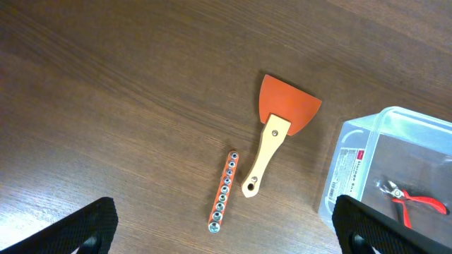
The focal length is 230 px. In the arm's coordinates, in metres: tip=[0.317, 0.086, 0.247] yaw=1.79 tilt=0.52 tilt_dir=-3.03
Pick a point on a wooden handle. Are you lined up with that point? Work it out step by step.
Wooden handle: pixel (277, 127)
Where the gripper would land: (214, 160)
Gap right in the image ≈ 0.092 m
Gap up in the image ≈ 0.051 m
Image right, in the arm's axes = (cos(yaw), sin(yaw)) = (cos(1.79), sin(1.79)) = (-0.217, 0.976)
Image up, in the arm's axes = (-sin(yaw), cos(yaw)) = (-0.976, -0.217)
Move = gap right · image right + gap up · image up = 0.092 · (-0.217, 0.976) + 0.051 · (-0.976, -0.217) = (-0.070, 0.079) m
New position = tip + move = (0.317, 0.086) + (-0.070, 0.079) = (0.247, 0.165) m
Distance to move = √((-0.070)² + 0.079²) = 0.106 m
Lined up (within 0.02 m)? 0.106 ≥ 0.02, so no
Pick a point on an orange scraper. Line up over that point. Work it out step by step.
Orange scraper: pixel (289, 106)
Where the gripper would land: (214, 160)
Gap right in the image ≈ 0.113 m
Gap up in the image ≈ 0.083 m
Image right, in the arm's axes = (cos(yaw), sin(yaw)) = (cos(1.79), sin(1.79)) = (-0.217, 0.976)
Image up, in the arm's axes = (-sin(yaw), cos(yaw)) = (-0.976, -0.217)
Move = gap right · image right + gap up · image up = 0.113 · (-0.217, 0.976) + 0.083 · (-0.976, -0.217) = (-0.106, 0.092) m
New position = tip + move = (0.317, 0.086) + (-0.106, 0.092) = (0.211, 0.178) m
Distance to move = √((-0.106)² + 0.092²) = 0.140 m
Lined up before the move (within 0.02 m)? 0.140 ≥ 0.02, so no
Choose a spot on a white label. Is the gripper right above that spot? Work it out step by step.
White label: pixel (347, 168)
Where the gripper would land: (214, 160)
Gap right in the image ≈ 0.178 m
Gap up in the image ≈ -0.006 m
Image right, in the arm's axes = (cos(yaw), sin(yaw)) = (cos(1.79), sin(1.79)) = (-0.217, 0.976)
Image up, in the arm's axes = (-sin(yaw), cos(yaw)) = (-0.976, -0.217)
Move = gap right · image right + gap up · image up = 0.178 · (-0.217, 0.976) + (-0.006) · (-0.976, -0.217) = (-0.033, 0.175) m
New position = tip + move = (0.317, 0.086) + (-0.033, 0.175) = (0.284, 0.261) m
Distance to move = √((-0.033)² + 0.175²) = 0.178 m
Lined up (within 0.02 m)? 0.178 ≥ 0.02, so no
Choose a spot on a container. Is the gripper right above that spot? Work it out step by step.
Container: pixel (394, 144)
Where the gripper would land: (214, 160)
Gap right in the image ≈ 0.296 m
Gap up in the image ≈ 0.027 m
Image right, in the arm's axes = (cos(yaw), sin(yaw)) = (cos(1.79), sin(1.79)) = (-0.217, 0.976)
Image up, in the arm's axes = (-sin(yaw), cos(yaw)) = (-0.976, -0.217)
Move = gap right · image right + gap up · image up = 0.296 · (-0.217, 0.976) + 0.027 · (-0.976, -0.217) = (-0.091, 0.283) m
New position = tip + move = (0.317, 0.086) + (-0.091, 0.283) = (0.226, 0.369) m
Distance to move = √((-0.091)² + 0.283²) = 0.297 m
Lined up (within 0.02 m)? 0.297 ≥ 0.02, so no
